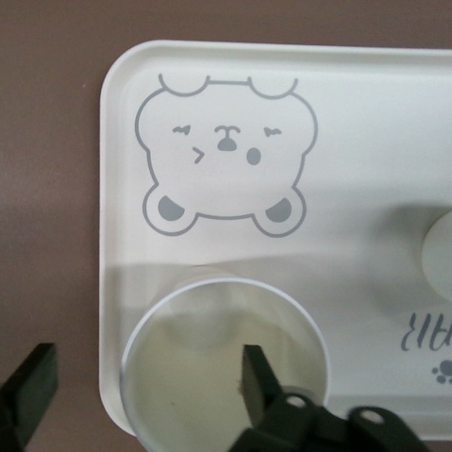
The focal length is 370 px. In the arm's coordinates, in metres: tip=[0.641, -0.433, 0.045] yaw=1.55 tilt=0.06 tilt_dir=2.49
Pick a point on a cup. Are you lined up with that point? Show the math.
Cup: pixel (182, 400)
Where the gripper would land: (148, 368)
Offset right in the picture ~ 0.014 m
Offset up in the picture ~ -0.016 m
Picture right, in the arm's axes = (cos(yaw), sin(yaw)) = (cos(1.55), sin(1.55)) = (0.021, 1.000)
Picture up, in the arm's axes = (-sin(yaw), cos(yaw)) = (-1.000, 0.021)
Move = offset right * picture right + offset up * picture up = 0.014 * (0.021, 1.000) + (-0.016) * (-1.000, 0.021) = (0.016, 0.014) m
Goal = tip + move = (0.641, -0.433) + (0.016, 0.014) = (0.657, -0.419) m
Distance to move = sqrt(0.016**2 + 0.014**2) = 0.021 m
Lined up (within 0.02 m)? 0.021 >= 0.02, so no
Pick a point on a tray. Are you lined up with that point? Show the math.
Tray: pixel (297, 169)
Where the gripper would land: (148, 368)
Offset right in the picture ~ 0.086 m
Offset up in the picture ~ 0.094 m
Picture right, in the arm's axes = (cos(yaw), sin(yaw)) = (cos(1.55), sin(1.55)) = (0.021, 1.000)
Picture up, in the arm's axes = (-sin(yaw), cos(yaw)) = (-1.000, 0.021)
Move = offset right * picture right + offset up * picture up = 0.086 * (0.021, 1.000) + 0.094 * (-1.000, 0.021) = (-0.092, 0.088) m
Goal = tip + move = (0.641, -0.433) + (-0.092, 0.088) = (0.549, -0.345) m
Distance to move = sqrt((-0.092)**2 + 0.088**2) = 0.127 m
Lined up (within 0.02 m)? 0.127 >= 0.02, so no
